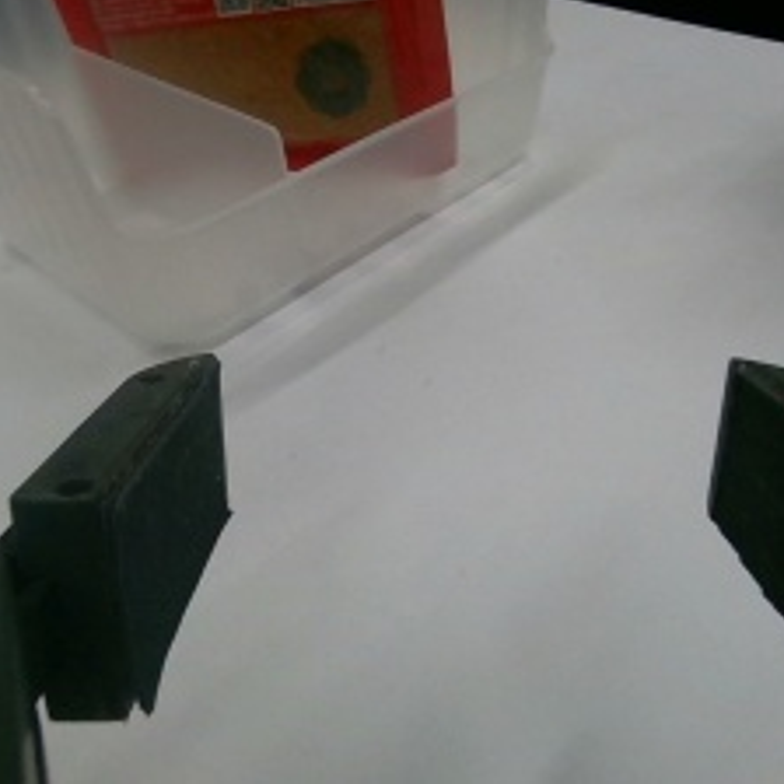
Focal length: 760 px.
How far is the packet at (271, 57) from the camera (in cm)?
29.4
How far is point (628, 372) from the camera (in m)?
0.251
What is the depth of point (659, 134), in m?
0.388
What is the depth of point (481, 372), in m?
0.251
